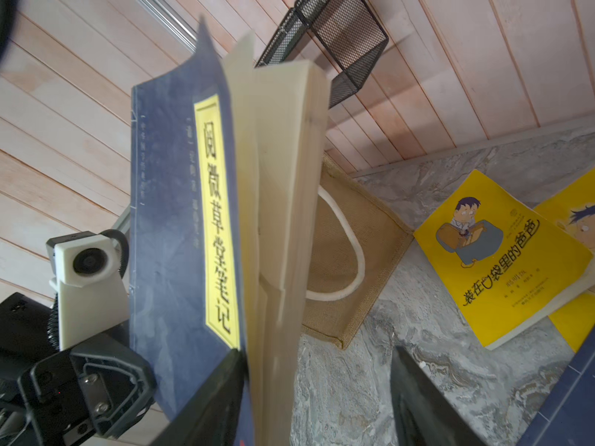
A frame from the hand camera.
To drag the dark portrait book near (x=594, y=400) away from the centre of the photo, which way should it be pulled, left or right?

right

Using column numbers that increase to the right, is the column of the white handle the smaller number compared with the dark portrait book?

yes

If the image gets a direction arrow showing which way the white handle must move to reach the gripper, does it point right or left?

left

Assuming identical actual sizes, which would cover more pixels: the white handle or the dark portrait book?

the dark portrait book

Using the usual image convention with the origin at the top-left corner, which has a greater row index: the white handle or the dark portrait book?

the dark portrait book

